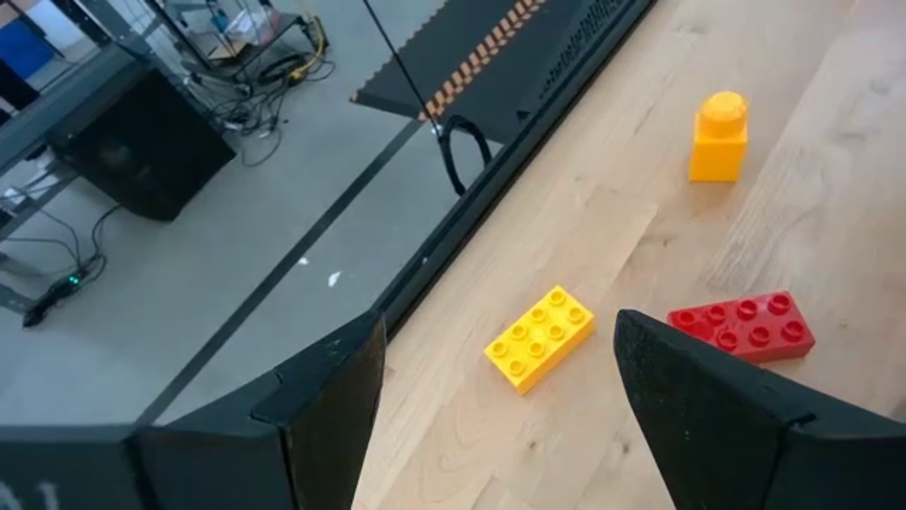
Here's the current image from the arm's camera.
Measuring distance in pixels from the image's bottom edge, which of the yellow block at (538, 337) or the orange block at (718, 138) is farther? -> the orange block
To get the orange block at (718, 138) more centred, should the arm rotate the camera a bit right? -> yes
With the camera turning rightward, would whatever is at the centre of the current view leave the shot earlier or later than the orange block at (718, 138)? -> earlier
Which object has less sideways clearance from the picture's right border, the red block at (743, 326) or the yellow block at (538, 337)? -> the red block
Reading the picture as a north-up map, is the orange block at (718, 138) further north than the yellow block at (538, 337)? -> yes
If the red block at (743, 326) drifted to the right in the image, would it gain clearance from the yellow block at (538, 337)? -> yes
